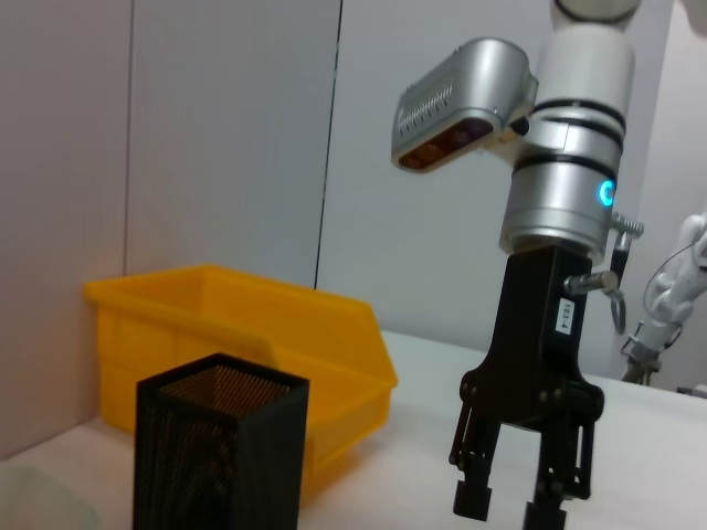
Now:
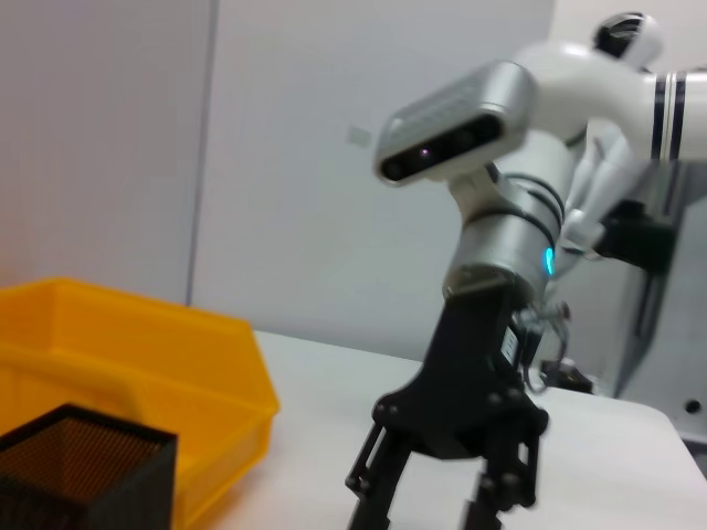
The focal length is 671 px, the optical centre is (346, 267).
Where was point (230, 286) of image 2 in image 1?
[351, 287]
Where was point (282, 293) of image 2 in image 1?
[400, 294]
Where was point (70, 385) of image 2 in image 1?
[219, 342]
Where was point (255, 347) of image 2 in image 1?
[375, 326]
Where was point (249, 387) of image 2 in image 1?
[369, 361]
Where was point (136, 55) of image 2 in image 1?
[274, 72]
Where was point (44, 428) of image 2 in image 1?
[200, 371]
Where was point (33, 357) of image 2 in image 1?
[190, 317]
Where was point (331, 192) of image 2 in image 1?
[449, 197]
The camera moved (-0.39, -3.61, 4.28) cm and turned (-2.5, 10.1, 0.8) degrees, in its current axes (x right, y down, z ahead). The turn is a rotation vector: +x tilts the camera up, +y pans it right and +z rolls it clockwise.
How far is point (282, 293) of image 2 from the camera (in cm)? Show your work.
Same point in image 1: (400, 294)
Lens distortion: small
Without the rotation = (400, 294) rotated by (2.5, -10.1, -0.8) degrees = (282, 265)
Shift in y = 265 − 293 = -28 px
Pixels from centre = 265 − 267 = -2 px
Depth = (focal length × move down − pixels from centre × move ahead) / shift = (671 × (-3.61) − (-2) × 4.28) / (-28) = (-2422.31 − (-8.56)) / (-28) = -2413.75 / (-28) = 86.2 cm
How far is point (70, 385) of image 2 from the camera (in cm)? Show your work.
Same point in image 1: (219, 342)
Lens distortion: small
Without the rotation = (219, 342) rotated by (2.5, -10.1, -0.8) degrees = (93, 318)
Shift in y = 318 − 385 = -67 px
Pixels from centre = 318 − 267 = 51 px
Depth = (focal length × move down − pixels from centre × move ahead) / shift = (671 × (-3.61) − 51 × 4.28) / (-67) = (-2422.31 − 218.28) / (-67) = -2640.59 / (-67) = 39.4 cm
